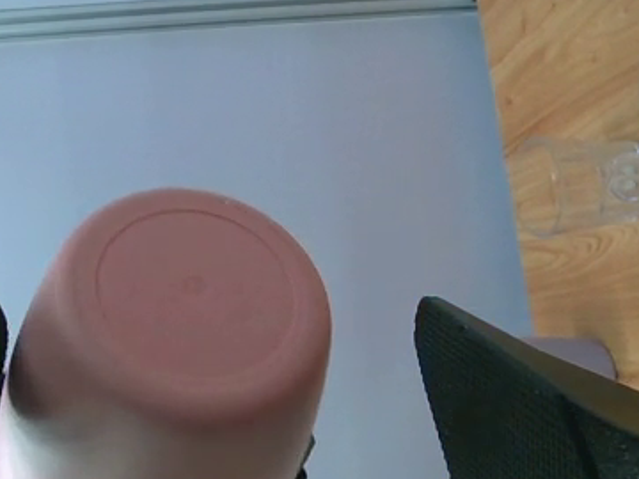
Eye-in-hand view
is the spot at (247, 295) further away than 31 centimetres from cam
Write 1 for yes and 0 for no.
0
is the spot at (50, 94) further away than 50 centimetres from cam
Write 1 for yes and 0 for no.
1
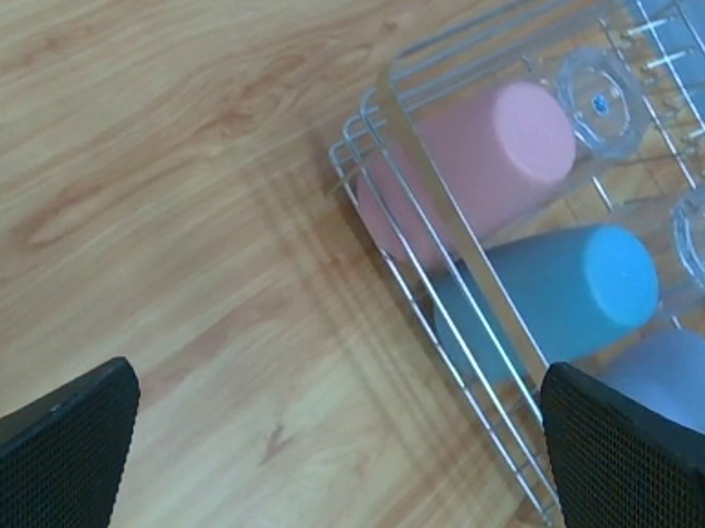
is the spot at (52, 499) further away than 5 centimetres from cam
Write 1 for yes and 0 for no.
1
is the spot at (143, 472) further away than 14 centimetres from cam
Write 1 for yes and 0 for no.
1
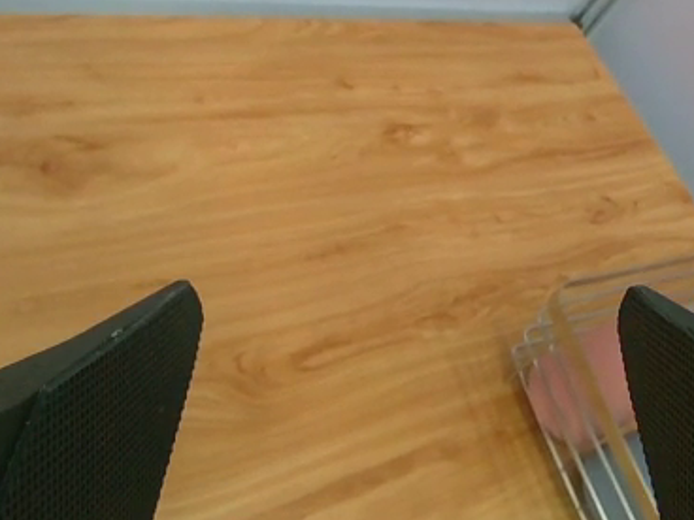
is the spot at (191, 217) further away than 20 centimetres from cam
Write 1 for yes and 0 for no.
1
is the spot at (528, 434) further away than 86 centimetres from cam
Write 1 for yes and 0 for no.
0
